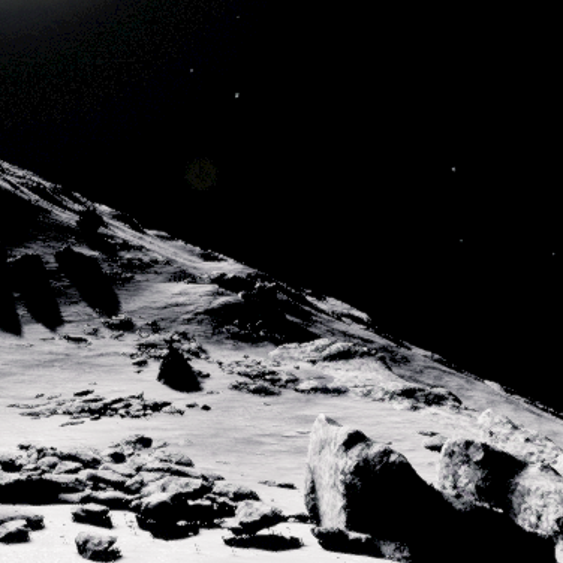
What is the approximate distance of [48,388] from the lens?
28.1m

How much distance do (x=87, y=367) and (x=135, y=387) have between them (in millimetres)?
6570

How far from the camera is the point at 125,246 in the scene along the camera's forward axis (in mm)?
69469

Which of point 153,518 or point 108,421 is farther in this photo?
point 108,421

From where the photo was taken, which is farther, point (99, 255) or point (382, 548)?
point (99, 255)

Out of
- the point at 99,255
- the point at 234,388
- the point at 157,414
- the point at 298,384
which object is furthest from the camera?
the point at 99,255

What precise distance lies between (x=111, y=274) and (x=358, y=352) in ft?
103

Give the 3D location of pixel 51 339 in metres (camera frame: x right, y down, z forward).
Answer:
(-18.82, 4.77, 38.39)

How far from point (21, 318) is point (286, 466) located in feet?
112

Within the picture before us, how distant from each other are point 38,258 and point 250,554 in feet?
178

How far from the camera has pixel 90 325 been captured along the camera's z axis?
43135 mm

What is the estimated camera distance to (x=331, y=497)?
8093mm

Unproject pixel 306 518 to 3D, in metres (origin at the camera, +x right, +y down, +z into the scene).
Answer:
(0.47, 4.76, 9.75)

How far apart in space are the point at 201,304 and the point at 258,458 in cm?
3427

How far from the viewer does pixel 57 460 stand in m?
12.7

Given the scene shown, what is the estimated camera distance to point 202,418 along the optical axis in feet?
73.3

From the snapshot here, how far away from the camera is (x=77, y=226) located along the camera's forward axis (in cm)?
7424

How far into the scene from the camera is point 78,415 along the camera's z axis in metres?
21.9

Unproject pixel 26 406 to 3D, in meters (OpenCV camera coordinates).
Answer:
(-12.96, 6.37, 23.83)

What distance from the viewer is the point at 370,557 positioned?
684 cm

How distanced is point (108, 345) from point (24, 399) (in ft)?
42.7

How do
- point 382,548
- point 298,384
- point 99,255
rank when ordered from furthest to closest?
1. point 99,255
2. point 298,384
3. point 382,548

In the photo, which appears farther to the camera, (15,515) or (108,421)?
(108,421)
